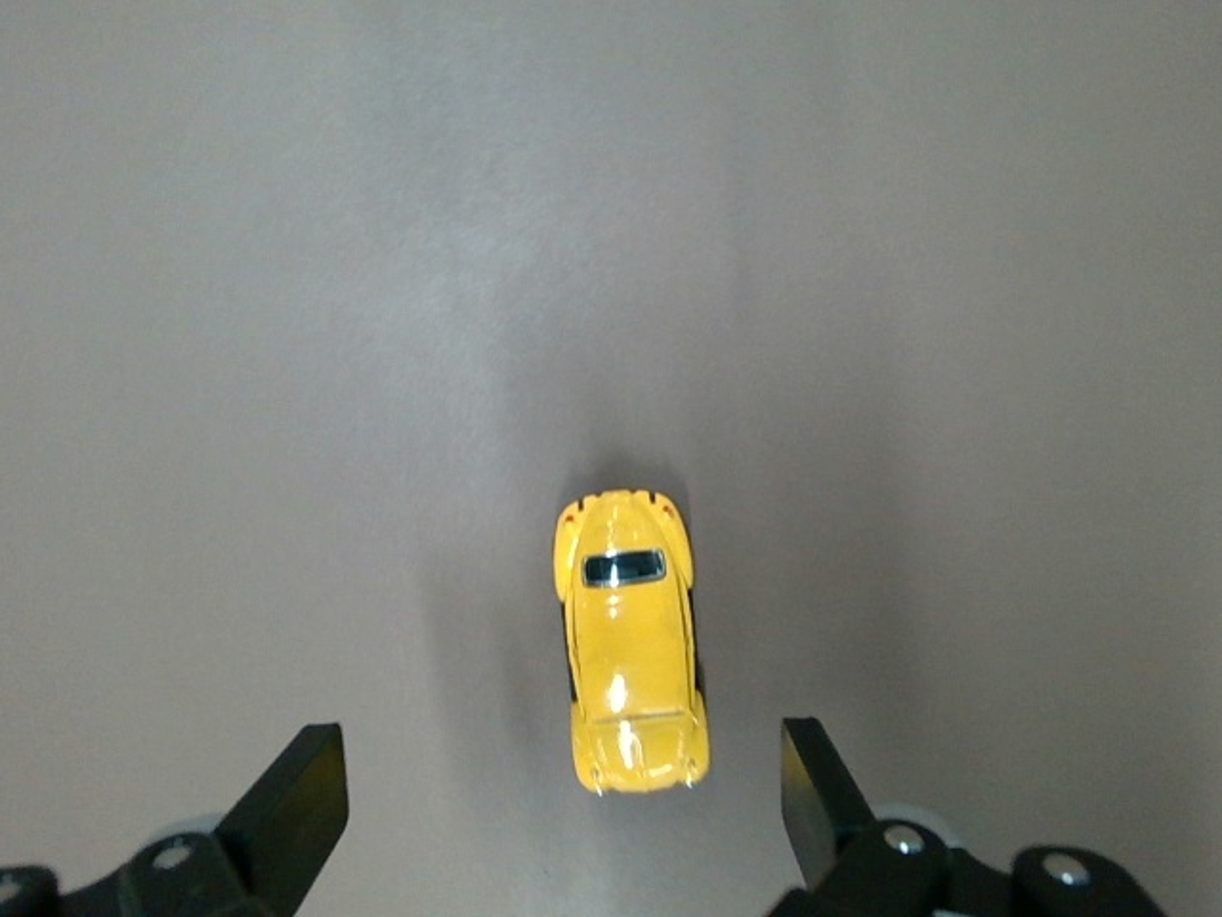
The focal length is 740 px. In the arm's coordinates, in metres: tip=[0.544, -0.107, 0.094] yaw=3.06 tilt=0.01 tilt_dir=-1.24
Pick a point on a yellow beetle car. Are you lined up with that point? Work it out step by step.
Yellow beetle car: at (621, 562)
Going straight down, the gripper lands at: (580, 624)
Error right in the image ≈ 0.014 m
Error up in the image ≈ 0.018 m
Image right, in the arm's axes = (cos(yaw), sin(yaw)) = (cos(3.06), sin(3.06)) = (-0.997, 0.082)
Image up, in the arm's axes = (-sin(yaw), cos(yaw)) = (-0.082, -0.997)
Move = error right × image right + error up × image up = 0.014 × (-0.997, 0.082) + 0.018 × (-0.082, -0.997) = (-0.015, -0.017) m
New position = tip + move = (0.544, -0.107) + (-0.015, -0.017) = (0.529, -0.124) m
Distance to move = √((-0.015)² + (-0.017)²) = 0.023 m
Lined up (within 0.02 m)? 0.023 ≥ 0.02, so no
